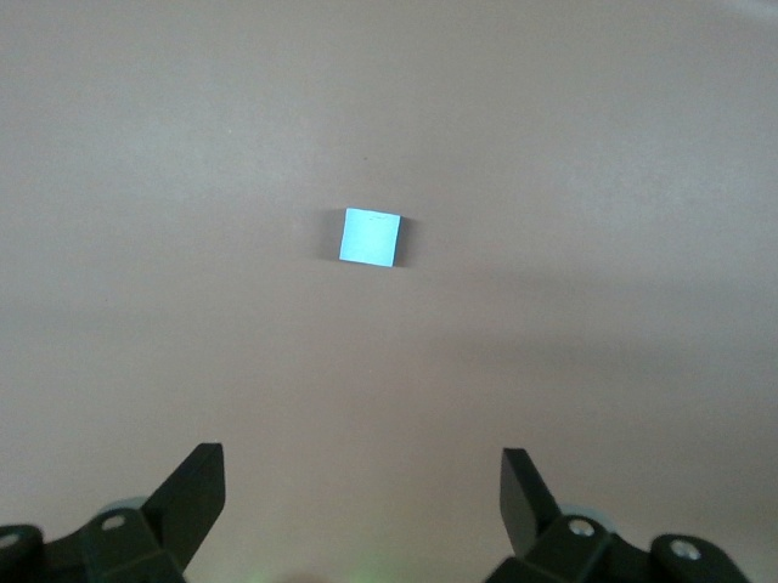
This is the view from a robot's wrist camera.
does the light sky-blue block fall within 9.1 inches of gripper tips
(yes/no)
Answer:
No
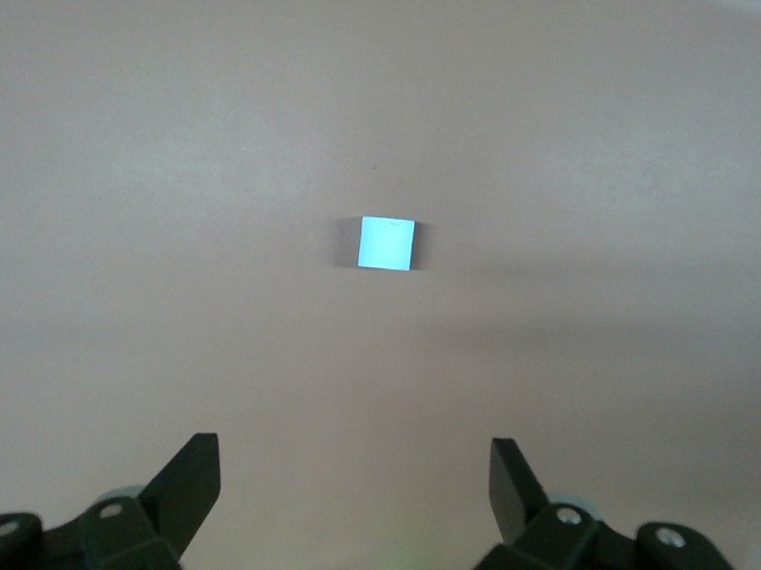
does the light blue block fall within 20 inches of gripper tips
(yes/no)
Answer:
Yes
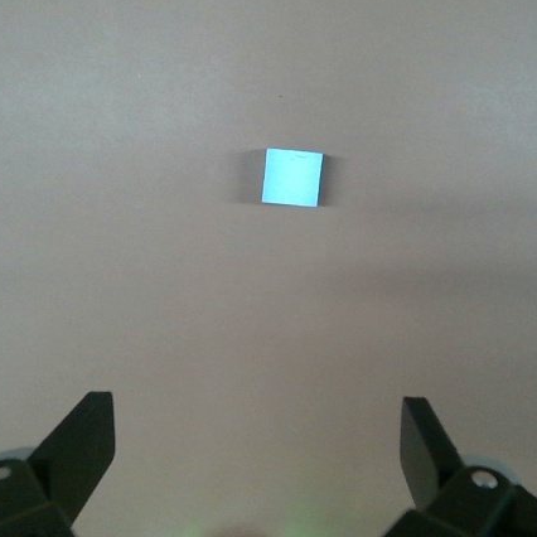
does the light blue block fall within 20 inches of gripper tips
(yes/no)
Answer:
Yes
